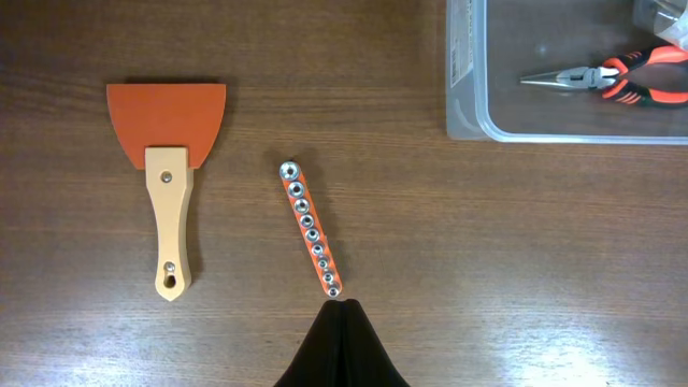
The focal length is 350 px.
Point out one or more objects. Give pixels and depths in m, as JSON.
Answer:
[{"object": "scraper", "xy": [169, 188], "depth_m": 0.289}]

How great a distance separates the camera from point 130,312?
0.308 m

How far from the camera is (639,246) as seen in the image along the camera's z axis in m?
0.319

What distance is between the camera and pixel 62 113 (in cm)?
29.9

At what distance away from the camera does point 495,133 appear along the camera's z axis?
0.213 metres

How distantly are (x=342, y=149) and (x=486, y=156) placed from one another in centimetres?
12.9

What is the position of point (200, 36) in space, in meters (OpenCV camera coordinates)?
(-0.126, -0.137, 0.300)

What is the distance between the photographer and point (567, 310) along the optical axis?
1.049 feet

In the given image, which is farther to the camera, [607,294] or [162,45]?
[607,294]

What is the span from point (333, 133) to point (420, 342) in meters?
0.204

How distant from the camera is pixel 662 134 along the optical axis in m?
0.315

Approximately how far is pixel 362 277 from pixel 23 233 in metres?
0.301

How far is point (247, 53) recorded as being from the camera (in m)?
0.302

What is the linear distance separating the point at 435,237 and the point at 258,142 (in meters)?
0.178

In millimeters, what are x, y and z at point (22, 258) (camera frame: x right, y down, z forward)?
(-284, 56, 303)

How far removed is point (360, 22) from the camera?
304 mm
